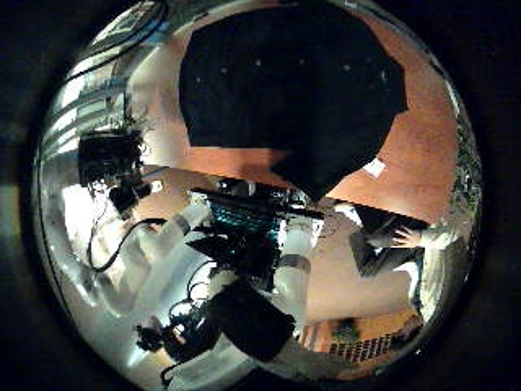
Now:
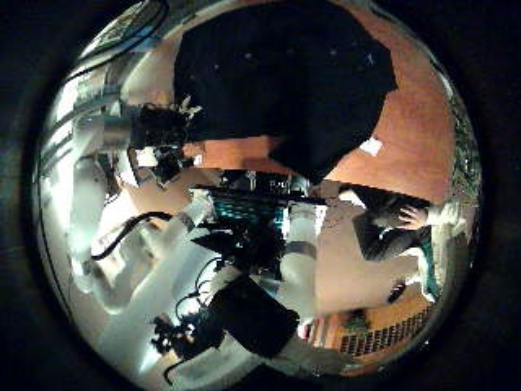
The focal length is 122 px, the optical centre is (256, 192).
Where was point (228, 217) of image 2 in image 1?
[225, 223]
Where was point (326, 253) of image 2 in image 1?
[320, 265]
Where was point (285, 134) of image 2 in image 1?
[289, 148]
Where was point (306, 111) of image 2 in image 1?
[313, 127]
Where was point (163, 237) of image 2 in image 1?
[159, 238]
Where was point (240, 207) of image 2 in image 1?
[237, 214]
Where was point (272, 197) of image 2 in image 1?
[271, 208]
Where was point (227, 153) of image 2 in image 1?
[228, 162]
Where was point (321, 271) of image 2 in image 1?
[314, 282]
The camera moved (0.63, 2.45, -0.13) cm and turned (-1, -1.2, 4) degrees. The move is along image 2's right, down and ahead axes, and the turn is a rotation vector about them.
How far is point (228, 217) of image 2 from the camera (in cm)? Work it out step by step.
In image 1: (225, 223)
Lens distortion: small
Corrected for the turn = (225, 223) rotated by (1, 1.2, -4) degrees = (230, 223)
Shift in y = 223 − 217 = 6 px, too small to triangulate
Depth ≈ 56.2 cm
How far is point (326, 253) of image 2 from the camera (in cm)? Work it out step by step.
In image 1: (320, 265)
Lens distortion: too large to triangulate
Depth ≈ 138.8 cm
